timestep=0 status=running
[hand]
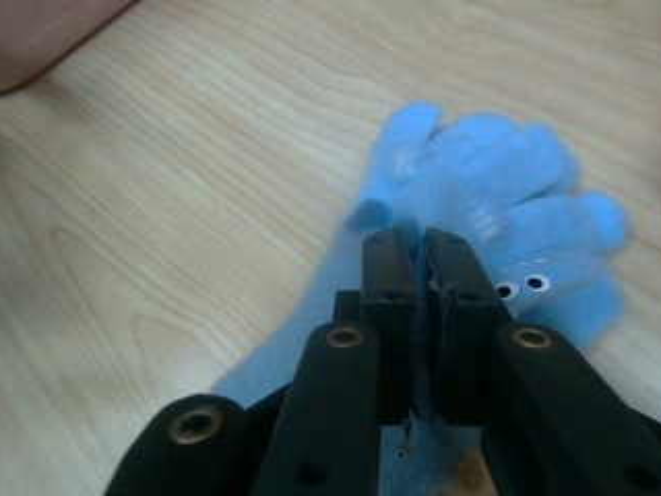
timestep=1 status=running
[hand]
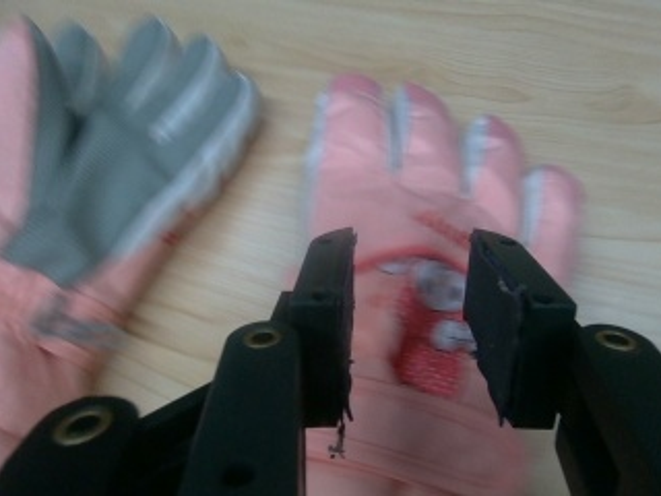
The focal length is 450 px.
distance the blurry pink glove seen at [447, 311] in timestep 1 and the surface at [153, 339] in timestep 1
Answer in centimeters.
about 11.9 centimeters
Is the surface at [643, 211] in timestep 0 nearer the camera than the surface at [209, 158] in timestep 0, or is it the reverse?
the surface at [643, 211] in timestep 0
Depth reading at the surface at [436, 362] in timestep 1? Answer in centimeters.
about 14.4 centimeters
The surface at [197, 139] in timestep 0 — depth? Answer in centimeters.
about 19.5 centimeters
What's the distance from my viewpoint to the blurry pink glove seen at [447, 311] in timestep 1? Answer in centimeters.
about 15.3 centimeters
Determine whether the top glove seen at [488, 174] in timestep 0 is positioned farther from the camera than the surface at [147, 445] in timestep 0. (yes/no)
yes
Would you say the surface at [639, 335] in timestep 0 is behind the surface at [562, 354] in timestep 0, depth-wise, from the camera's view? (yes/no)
yes
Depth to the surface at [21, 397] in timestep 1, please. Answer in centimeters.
about 16.0 centimeters
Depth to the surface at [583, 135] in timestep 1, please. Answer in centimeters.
about 20.6 centimeters
